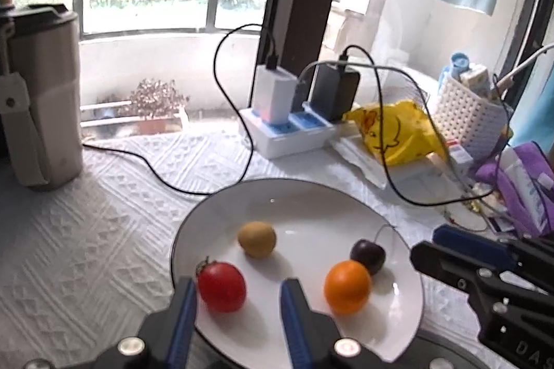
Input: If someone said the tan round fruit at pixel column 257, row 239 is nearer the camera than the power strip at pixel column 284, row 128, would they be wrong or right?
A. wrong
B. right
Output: B.
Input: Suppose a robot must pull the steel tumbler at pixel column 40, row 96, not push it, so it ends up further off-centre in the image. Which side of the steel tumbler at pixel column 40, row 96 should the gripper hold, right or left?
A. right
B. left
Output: B.
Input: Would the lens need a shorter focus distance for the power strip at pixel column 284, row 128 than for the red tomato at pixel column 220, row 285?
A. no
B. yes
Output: A.
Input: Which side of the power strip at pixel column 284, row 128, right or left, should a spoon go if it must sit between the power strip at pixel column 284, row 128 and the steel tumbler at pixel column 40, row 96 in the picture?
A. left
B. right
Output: A.
